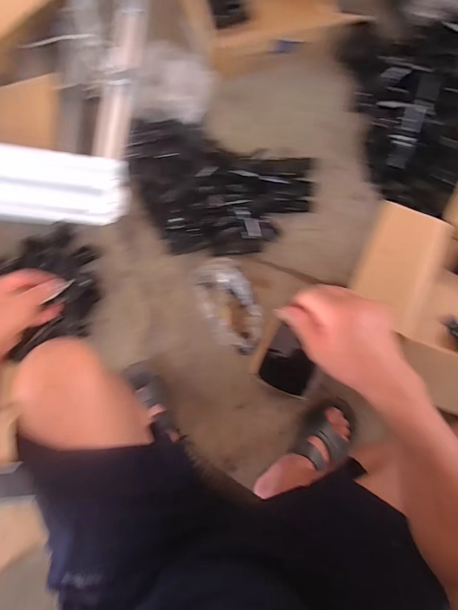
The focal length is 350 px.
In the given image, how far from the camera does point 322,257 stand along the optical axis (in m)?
0.825

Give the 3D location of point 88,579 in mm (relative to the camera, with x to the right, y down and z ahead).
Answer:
(-173, 338, 432)

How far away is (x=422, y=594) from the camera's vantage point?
459mm

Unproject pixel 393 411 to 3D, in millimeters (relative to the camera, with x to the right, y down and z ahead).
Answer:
(166, 107, 353)

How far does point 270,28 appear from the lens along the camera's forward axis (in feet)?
2.677

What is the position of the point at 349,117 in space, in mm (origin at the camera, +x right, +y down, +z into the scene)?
(311, -485, 909)

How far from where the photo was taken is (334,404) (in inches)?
30.73

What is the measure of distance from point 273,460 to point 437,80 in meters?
0.943

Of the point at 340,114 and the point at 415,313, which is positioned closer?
the point at 415,313

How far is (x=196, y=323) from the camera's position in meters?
0.817

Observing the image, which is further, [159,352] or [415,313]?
[159,352]

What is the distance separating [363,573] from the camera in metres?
0.500

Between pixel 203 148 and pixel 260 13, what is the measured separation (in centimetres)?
34.3

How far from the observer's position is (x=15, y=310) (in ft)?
1.680

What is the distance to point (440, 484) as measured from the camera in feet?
1.175

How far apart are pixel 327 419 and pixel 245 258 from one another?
40.8 cm

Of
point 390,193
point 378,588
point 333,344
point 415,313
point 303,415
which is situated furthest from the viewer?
point 390,193

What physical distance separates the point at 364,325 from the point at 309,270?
0.481 metres

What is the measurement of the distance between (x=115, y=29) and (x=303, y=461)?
1.040 m

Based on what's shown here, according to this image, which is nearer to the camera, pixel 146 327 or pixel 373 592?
pixel 373 592

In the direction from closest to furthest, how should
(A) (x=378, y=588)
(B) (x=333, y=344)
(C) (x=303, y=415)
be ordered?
(B) (x=333, y=344), (A) (x=378, y=588), (C) (x=303, y=415)

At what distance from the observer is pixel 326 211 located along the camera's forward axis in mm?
841

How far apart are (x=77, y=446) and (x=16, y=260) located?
53.6cm
